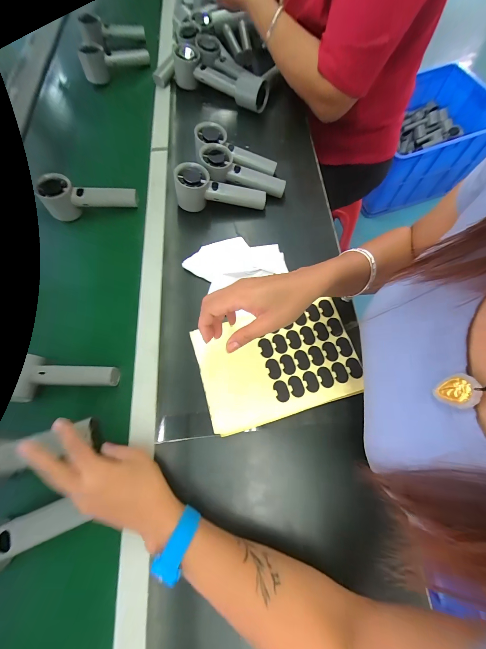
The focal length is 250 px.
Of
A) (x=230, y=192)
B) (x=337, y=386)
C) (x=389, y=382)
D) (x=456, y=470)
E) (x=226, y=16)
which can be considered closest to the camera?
(x=456, y=470)

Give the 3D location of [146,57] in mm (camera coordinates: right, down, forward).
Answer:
(-225, -625, 591)

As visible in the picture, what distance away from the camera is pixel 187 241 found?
0.453 m

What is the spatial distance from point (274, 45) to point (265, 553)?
817 millimetres

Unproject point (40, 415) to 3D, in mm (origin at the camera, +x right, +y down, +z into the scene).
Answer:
(-272, 122, 339)

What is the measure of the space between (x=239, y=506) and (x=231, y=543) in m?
0.054

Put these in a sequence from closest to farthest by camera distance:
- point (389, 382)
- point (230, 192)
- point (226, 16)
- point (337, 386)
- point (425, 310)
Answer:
point (425, 310) < point (389, 382) < point (337, 386) < point (230, 192) < point (226, 16)

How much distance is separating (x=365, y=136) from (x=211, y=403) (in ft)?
2.403

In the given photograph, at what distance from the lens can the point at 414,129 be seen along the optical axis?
1.432m

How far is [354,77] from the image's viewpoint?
0.447m

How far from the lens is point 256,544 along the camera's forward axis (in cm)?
26.2

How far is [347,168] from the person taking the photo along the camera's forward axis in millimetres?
712

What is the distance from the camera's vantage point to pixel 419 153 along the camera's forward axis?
1.101 m

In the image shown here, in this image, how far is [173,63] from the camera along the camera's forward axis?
1.781ft

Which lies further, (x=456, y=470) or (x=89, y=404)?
(x=89, y=404)

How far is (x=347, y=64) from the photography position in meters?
0.414

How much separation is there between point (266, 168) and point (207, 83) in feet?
0.938

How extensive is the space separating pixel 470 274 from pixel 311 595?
0.983ft

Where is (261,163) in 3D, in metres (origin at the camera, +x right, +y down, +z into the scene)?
(0.036, -0.303, 0.475)

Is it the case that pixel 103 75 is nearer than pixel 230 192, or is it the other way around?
pixel 230 192

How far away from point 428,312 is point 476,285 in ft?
0.116

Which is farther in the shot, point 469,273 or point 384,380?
point 384,380

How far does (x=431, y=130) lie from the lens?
4.762 feet
